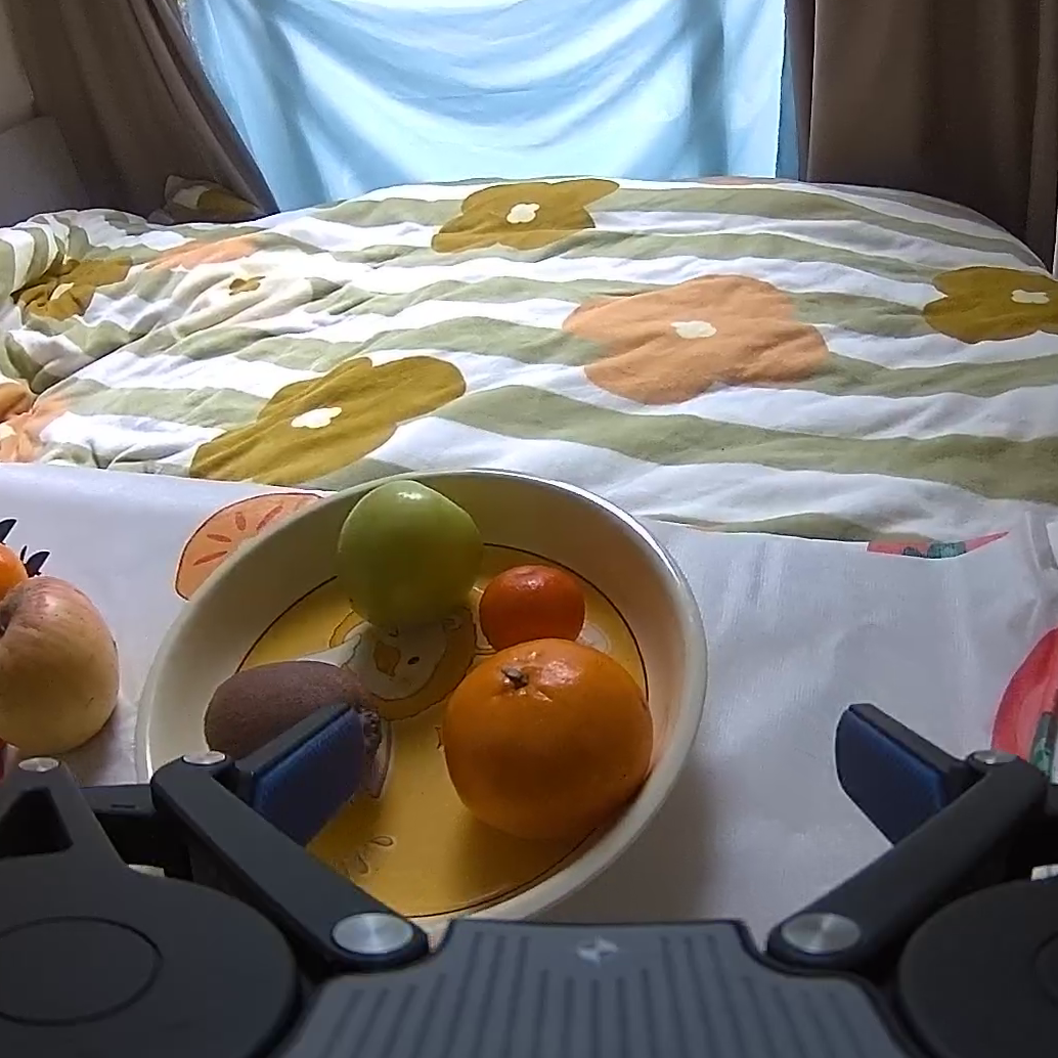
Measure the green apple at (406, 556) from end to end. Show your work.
Real size ≈ 5.4 cm
Opposite edges: (373, 622), (438, 493)
Apparent size = √((438 - 373)² + (622 - 493)²) = 144 px
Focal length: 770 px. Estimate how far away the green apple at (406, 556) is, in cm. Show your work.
Depth = focal length × real size / apparent size = 770 × 5.4 / 144 = 28.9 cm
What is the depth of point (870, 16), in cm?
99.6
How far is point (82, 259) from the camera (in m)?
1.221
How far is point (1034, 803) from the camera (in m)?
0.076
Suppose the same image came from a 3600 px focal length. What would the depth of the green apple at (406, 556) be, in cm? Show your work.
Depth = focal length × real size / apparent size = 3600 × 5.4 / 144 = 135.0 cm
